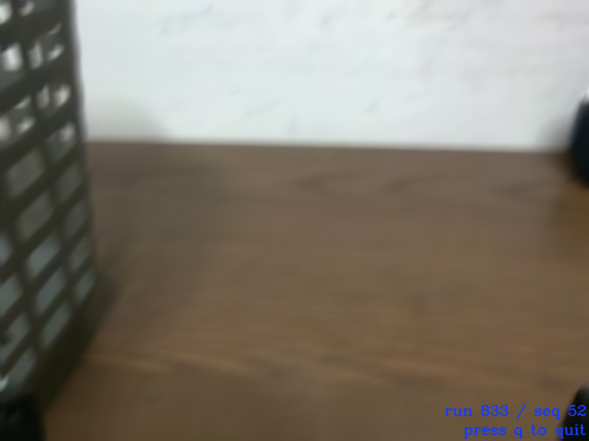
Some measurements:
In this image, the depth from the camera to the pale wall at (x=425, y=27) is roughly 548 mm.
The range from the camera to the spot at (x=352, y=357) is 331 mm.
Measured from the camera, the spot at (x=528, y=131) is 591 mm away.
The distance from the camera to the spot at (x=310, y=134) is 618 mm.
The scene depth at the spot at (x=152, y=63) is 596 mm.
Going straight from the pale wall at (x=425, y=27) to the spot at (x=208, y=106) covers 250 mm.
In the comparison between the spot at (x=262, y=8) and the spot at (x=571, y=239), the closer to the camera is the spot at (x=571, y=239).
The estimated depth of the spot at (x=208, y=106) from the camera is 614 mm.
